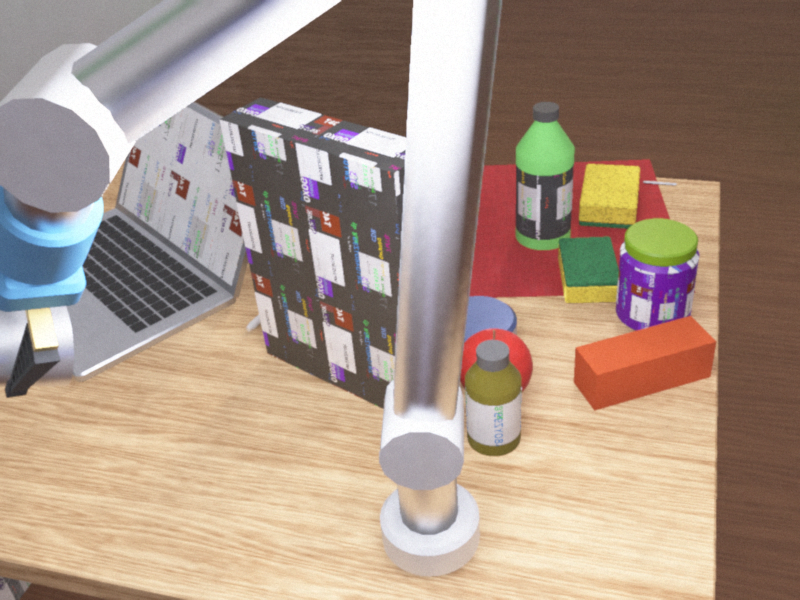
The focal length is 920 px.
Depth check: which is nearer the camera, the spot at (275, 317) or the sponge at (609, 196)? spot at (275, 317)
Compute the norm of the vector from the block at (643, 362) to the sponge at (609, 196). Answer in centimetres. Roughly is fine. 34
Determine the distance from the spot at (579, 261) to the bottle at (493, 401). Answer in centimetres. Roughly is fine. 30
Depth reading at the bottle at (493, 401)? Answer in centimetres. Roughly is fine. 84
